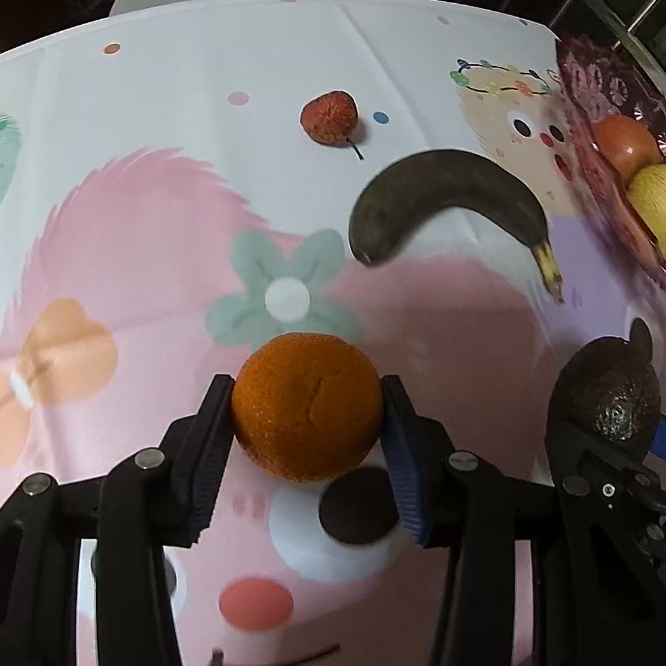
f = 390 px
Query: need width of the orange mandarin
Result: 4.0 cm
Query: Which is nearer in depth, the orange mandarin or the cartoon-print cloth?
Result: the orange mandarin
